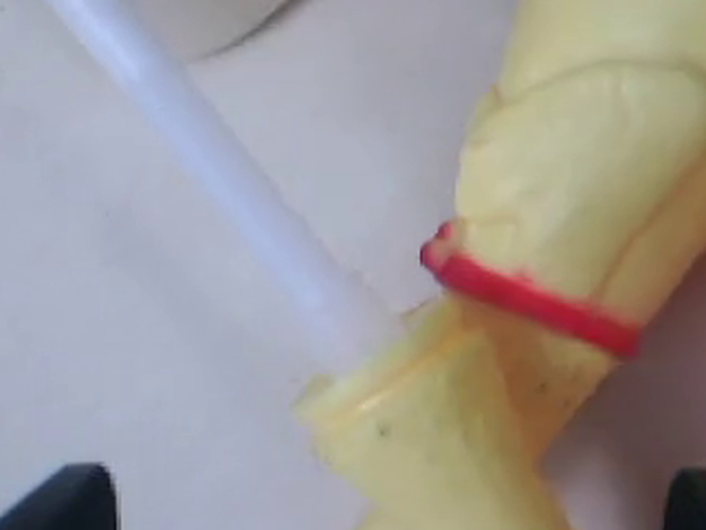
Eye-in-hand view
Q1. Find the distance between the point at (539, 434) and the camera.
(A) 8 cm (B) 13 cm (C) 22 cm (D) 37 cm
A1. C

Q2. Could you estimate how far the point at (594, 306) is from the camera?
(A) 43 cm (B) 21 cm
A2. B

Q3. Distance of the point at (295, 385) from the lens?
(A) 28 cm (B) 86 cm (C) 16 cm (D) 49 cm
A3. A

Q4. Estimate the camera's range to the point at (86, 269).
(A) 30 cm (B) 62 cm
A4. A

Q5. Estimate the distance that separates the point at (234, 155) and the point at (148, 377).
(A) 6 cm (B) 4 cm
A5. A

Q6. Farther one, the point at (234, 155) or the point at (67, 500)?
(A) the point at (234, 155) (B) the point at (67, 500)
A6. A

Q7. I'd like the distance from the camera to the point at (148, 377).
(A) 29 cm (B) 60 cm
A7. A

